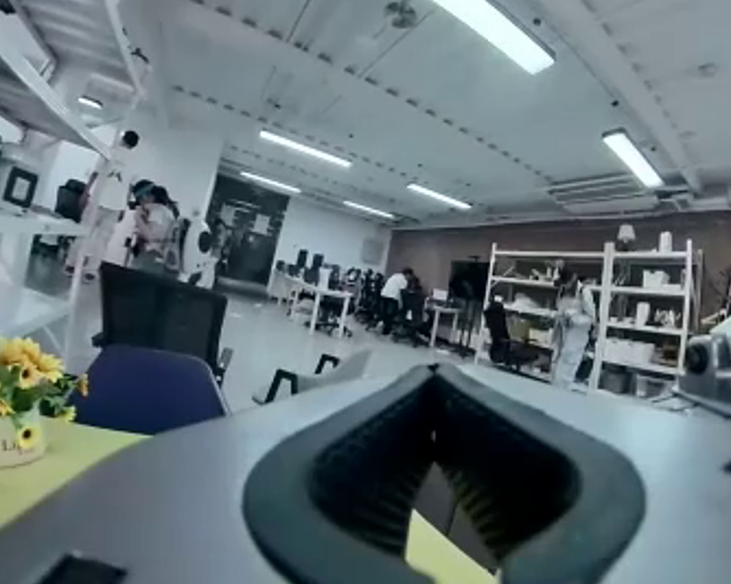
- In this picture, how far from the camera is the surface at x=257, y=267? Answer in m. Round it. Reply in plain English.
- The surface at x=257, y=267 lies at roughly 5.31 metres from the camera.
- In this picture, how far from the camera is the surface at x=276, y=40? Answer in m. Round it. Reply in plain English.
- The surface at x=276, y=40 lies at roughly 2.32 metres from the camera.
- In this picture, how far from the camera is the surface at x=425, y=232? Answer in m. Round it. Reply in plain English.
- The surface at x=425, y=232 lies at roughly 5.08 metres from the camera.
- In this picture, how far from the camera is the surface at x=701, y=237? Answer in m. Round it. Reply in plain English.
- The surface at x=701, y=237 lies at roughly 2.67 metres from the camera.
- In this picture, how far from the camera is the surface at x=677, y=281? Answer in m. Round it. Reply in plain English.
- The surface at x=677, y=281 lies at roughly 2.84 metres from the camera.
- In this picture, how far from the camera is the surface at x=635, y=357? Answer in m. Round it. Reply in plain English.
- The surface at x=635, y=357 lies at roughly 3.09 metres from the camera.
